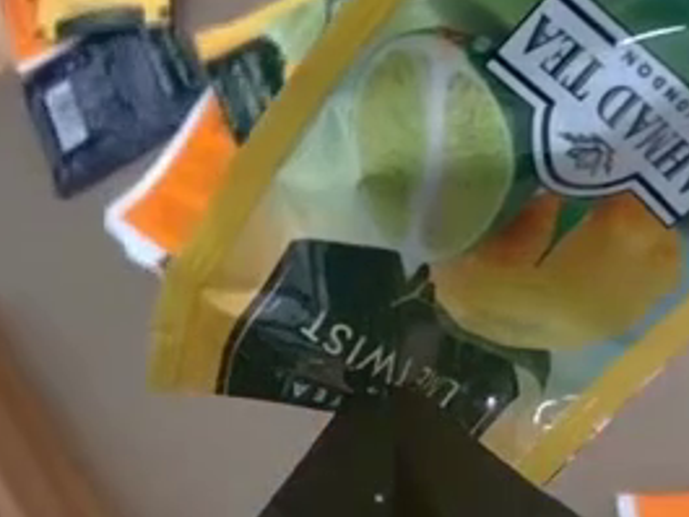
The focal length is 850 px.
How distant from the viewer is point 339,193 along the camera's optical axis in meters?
0.089

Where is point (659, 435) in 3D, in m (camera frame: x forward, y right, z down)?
(0.252, 0.093, 0.053)

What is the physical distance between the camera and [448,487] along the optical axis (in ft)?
0.254

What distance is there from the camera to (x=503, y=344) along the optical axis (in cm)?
10.0

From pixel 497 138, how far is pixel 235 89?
250 mm

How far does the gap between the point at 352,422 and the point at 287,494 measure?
21 millimetres

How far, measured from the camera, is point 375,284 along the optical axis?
0.094m

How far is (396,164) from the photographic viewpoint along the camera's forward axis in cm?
8.9

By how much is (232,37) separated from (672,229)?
10.42 inches

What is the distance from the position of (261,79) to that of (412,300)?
0.792 ft

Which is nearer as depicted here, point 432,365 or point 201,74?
point 432,365

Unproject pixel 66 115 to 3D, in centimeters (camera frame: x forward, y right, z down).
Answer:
(35.3, -11.8, -6.0)

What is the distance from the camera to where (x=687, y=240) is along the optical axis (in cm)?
9.9

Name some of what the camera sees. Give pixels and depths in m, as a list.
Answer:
- green tea packet [523, 154]: 0.091 m

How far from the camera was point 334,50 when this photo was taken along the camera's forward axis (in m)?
0.086

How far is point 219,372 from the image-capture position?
96 mm

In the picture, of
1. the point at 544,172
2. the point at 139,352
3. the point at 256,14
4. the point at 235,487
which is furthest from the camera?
the point at 256,14

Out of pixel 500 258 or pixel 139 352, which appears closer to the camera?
pixel 500 258
